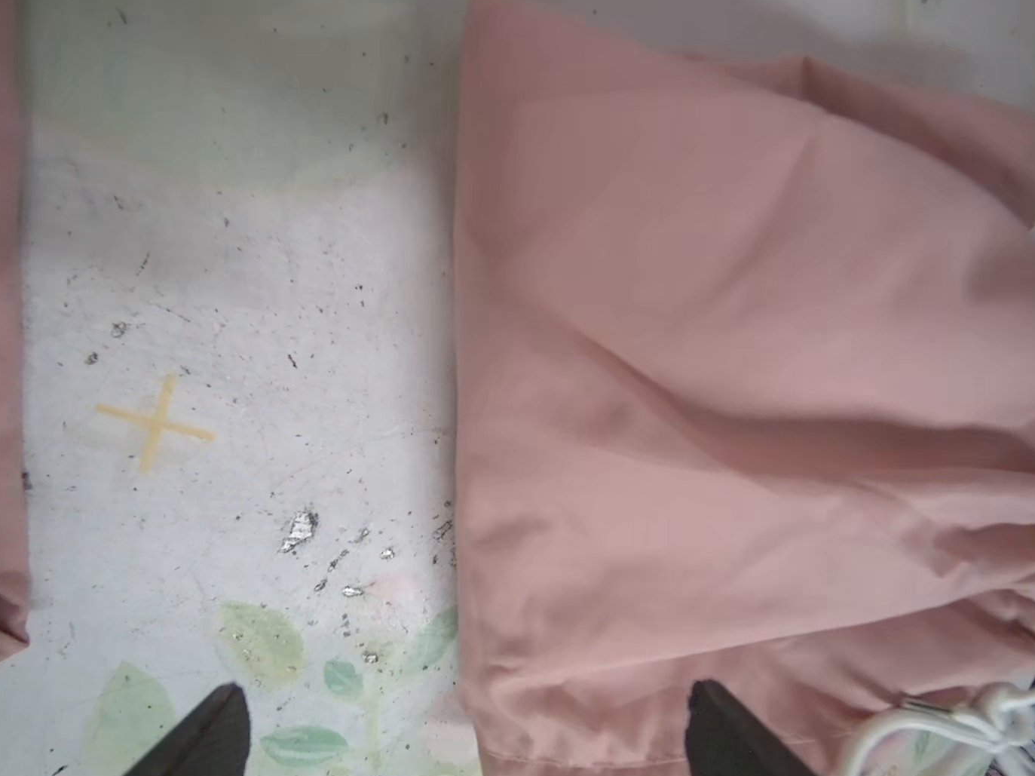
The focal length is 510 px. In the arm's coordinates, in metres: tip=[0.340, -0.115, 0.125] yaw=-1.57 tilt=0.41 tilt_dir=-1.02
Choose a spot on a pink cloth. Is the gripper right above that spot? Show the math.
Pink cloth: pixel (813, 419)
Going straight down, the gripper lands at: (362, 493)
Gap right in the image ≈ 0.130 m
Gap up in the image ≈ 0.035 m
Image right, in the arm's axes = (cos(yaw), sin(yaw)) = (cos(-1.57), sin(-1.57)) = (0.001, -1.000)
Image up, in the arm's axes = (-sin(yaw), cos(yaw)) = (1.000, 0.001)
Move = gap right * image right + gap up * image up = 0.130 * (0.001, -1.000) + 0.035 * (1.000, 0.001) = (0.035, -0.130) m
Goal = tip + move = (0.340, -0.115) + (0.035, -0.130) = (0.375, -0.245) m
Distance to move = sqrt(0.035^2 + (-0.130)^2) = 0.135 m
Lined up (within 0.02 m)? 0.135 >= 0.02, so no
